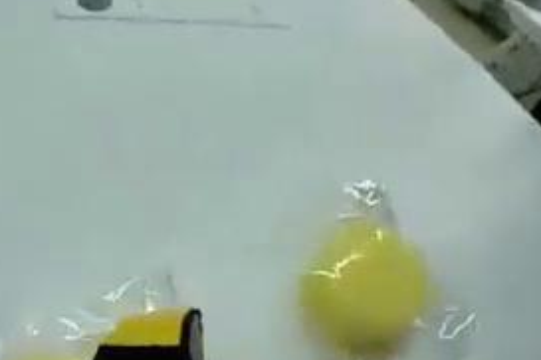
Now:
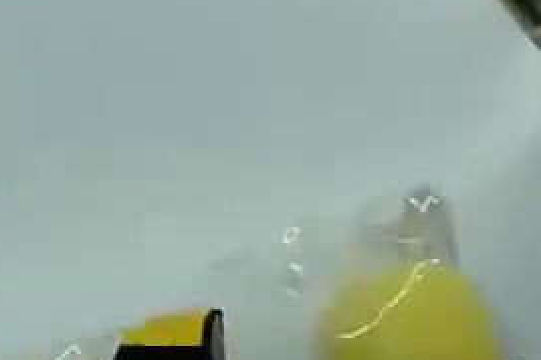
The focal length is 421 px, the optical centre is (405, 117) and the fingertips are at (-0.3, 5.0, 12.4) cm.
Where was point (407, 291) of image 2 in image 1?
[355, 255]
